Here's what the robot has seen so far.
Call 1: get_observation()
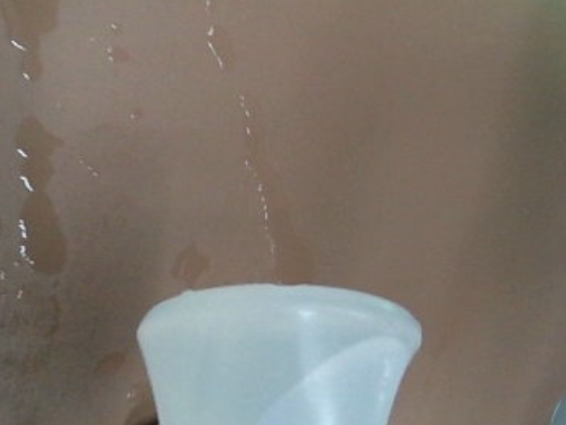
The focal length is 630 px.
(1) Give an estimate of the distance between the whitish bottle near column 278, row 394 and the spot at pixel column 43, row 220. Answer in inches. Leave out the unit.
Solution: 9.6
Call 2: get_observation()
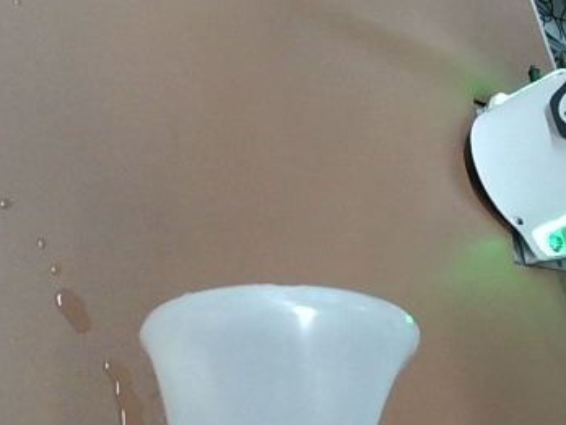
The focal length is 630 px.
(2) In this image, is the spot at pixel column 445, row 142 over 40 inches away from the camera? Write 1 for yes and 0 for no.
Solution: 0
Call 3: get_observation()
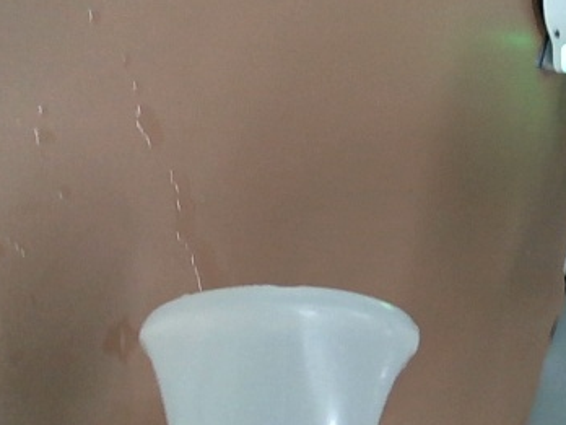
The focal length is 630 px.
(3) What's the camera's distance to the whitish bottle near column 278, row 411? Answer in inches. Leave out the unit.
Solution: 4.9
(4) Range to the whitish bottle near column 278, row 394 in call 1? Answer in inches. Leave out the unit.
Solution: 5.0
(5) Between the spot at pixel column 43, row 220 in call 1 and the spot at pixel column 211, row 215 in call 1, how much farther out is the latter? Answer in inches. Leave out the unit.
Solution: 2.4
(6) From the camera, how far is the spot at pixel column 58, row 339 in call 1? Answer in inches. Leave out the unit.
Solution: 14.4
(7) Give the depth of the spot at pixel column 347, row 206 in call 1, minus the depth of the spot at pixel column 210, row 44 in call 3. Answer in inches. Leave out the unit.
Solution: 3.3
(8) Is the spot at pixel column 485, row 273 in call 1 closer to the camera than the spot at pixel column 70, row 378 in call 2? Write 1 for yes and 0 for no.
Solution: 0
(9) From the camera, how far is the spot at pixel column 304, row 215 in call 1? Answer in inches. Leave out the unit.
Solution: 17.3
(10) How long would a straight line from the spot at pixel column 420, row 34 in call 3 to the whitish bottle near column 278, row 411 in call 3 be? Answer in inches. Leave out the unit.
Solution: 16.6
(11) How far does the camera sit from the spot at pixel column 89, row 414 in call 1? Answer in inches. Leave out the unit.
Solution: 15.7
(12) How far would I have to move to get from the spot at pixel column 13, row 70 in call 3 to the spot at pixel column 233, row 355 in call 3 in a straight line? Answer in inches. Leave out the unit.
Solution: 9.5
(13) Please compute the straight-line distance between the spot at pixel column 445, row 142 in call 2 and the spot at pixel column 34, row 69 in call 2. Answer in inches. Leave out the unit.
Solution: 14.6
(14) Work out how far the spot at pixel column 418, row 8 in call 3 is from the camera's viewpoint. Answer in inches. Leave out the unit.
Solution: 19.0
